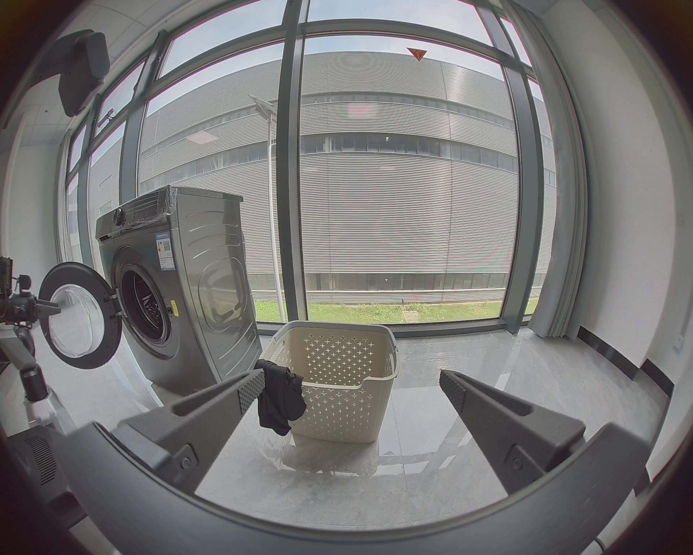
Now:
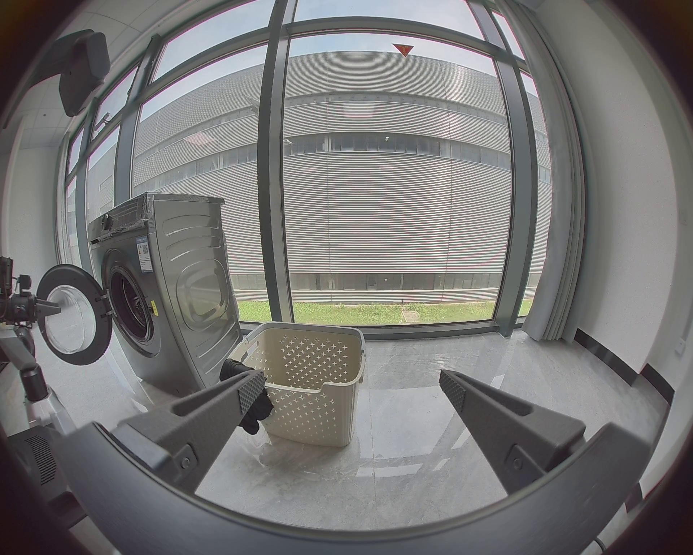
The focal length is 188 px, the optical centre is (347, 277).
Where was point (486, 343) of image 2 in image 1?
[495, 340]
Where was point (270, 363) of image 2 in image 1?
[293, 362]
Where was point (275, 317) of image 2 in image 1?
[291, 317]
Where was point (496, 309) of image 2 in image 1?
[503, 307]
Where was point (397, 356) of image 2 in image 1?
[412, 353]
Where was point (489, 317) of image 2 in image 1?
[496, 315]
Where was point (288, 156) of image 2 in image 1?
[305, 155]
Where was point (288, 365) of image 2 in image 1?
[311, 364]
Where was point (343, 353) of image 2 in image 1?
[369, 351]
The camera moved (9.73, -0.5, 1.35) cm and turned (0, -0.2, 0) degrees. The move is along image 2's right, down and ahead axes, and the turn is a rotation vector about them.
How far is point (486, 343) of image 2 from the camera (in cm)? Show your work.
Match in image 1: (495, 340)
Lens distortion: too large to triangulate
Estimated depth ≈ 99.5 cm
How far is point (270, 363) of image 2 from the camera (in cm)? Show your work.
Match in image 1: (293, 362)
Lens distortion: too large to triangulate
Estimated depth ≈ 66.4 cm
